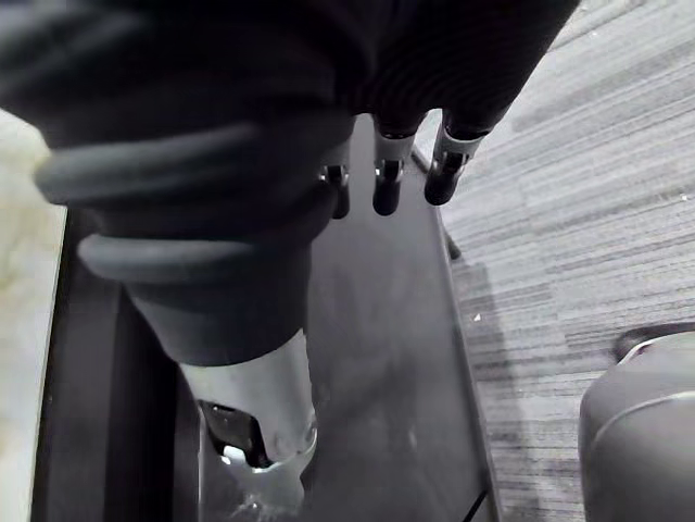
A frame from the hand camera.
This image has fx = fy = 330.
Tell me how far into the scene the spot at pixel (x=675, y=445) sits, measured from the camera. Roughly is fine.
around 17 centimeters
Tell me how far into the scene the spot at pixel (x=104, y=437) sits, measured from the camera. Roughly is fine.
around 7 centimeters
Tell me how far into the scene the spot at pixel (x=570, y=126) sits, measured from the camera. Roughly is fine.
around 60 centimeters
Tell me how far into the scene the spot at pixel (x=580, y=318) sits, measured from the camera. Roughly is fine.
around 53 centimeters
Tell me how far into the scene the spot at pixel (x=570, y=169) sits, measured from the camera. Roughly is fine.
around 58 centimeters
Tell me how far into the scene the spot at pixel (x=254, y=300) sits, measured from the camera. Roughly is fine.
around 6 centimeters
